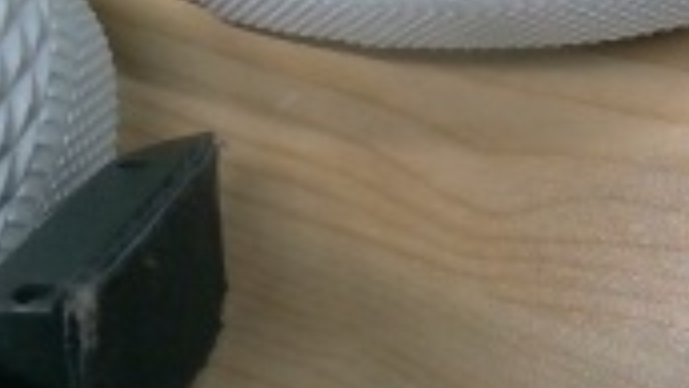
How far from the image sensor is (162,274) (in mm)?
77

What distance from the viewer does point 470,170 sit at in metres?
0.116

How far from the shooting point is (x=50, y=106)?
3.61 inches

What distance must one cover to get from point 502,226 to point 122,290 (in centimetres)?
5.7

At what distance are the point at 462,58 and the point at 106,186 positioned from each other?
2.33 inches

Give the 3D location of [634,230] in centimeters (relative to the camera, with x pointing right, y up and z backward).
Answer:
(3.8, -0.5, -10.9)

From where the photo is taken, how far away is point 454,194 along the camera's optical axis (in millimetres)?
115

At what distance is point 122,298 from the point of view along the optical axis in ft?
0.227

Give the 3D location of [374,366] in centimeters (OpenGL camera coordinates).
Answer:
(0.4, -2.1, -10.7)

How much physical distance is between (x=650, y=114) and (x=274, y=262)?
5.5cm

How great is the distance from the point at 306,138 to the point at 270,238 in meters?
0.015

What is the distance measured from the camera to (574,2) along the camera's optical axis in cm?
10.1

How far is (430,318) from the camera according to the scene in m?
0.108

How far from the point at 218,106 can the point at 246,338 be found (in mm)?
34

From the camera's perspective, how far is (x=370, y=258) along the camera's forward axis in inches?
4.44

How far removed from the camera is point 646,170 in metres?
0.113

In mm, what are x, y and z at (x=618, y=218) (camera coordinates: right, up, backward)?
(36, -3, -110)

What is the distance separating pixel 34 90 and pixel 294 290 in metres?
0.040
